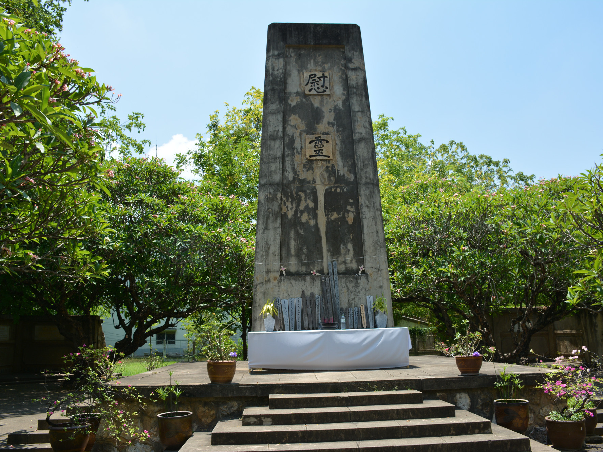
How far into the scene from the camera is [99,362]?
17.8ft

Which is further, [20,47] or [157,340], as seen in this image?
[157,340]

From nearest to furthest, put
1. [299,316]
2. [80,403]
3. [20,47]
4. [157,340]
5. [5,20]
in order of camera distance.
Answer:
[20,47] → [5,20] → [80,403] → [299,316] → [157,340]

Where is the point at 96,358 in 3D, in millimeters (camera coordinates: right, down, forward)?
(-2685, 1738, 5727)

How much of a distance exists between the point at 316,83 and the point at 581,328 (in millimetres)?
10911

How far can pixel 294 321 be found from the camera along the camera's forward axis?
7.51m

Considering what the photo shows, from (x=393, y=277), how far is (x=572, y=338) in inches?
248

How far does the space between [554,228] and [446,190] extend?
171 inches

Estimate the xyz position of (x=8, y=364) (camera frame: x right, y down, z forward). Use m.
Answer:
(-9.13, 4.32, 13.61)

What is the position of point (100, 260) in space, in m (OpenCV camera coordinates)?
(-4.87, 0.84, 10.60)

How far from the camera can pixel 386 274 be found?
7947 mm

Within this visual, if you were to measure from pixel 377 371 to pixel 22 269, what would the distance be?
509cm

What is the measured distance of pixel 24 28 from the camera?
4.98 meters

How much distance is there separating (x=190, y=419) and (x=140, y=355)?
2473 centimetres

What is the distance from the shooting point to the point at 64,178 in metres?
5.69

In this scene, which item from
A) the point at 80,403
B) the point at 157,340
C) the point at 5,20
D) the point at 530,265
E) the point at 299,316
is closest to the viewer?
the point at 5,20

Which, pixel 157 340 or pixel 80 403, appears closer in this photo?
pixel 80 403

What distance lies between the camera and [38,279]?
990 centimetres

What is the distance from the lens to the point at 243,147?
20.1 meters

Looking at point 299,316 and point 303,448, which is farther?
point 299,316

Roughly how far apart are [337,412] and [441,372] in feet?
6.35

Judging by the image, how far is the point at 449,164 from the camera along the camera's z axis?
34.9 metres

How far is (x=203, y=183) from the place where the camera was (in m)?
15.7
